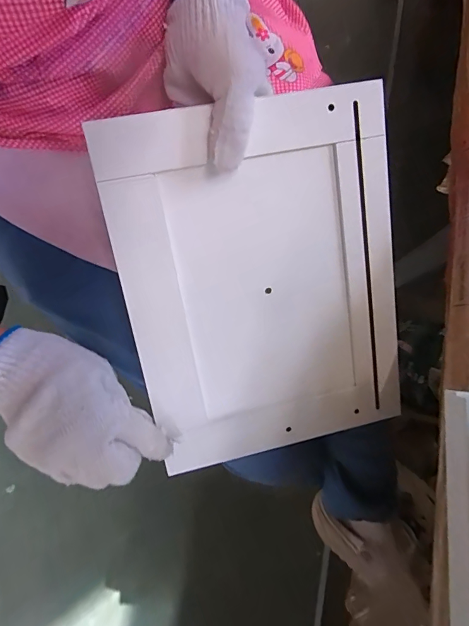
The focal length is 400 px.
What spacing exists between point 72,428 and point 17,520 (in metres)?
0.944

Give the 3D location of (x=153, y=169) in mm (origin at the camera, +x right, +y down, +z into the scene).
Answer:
(-57, -103, 268)

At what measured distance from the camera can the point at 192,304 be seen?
311mm

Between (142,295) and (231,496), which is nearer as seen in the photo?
(142,295)

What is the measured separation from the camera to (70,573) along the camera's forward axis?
0.994m

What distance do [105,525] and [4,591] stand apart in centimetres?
25.7

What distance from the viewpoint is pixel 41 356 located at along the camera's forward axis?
0.294 m

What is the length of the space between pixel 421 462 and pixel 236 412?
50.4cm

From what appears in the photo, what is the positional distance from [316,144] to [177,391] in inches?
8.77

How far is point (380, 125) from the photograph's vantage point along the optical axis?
0.930 feet

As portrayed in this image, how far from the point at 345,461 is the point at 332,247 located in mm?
325

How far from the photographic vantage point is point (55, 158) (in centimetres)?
29.9

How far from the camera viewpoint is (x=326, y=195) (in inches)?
11.78

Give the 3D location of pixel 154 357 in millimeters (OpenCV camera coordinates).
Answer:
(-63, 32, 319)

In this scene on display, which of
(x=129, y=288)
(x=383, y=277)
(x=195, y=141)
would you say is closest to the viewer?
(x=195, y=141)

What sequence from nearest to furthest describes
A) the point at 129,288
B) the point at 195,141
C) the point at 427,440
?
the point at 195,141 < the point at 129,288 < the point at 427,440

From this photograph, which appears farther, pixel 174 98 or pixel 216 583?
pixel 216 583

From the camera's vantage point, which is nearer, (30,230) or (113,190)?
(113,190)

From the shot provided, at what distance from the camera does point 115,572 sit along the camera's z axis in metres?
0.998

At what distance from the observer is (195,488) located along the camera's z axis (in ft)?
3.378

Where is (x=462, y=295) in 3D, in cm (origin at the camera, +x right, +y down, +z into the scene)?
(16.8, -1.5, 29.3)

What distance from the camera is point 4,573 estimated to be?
1.004 m

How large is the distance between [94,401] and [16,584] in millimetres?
990
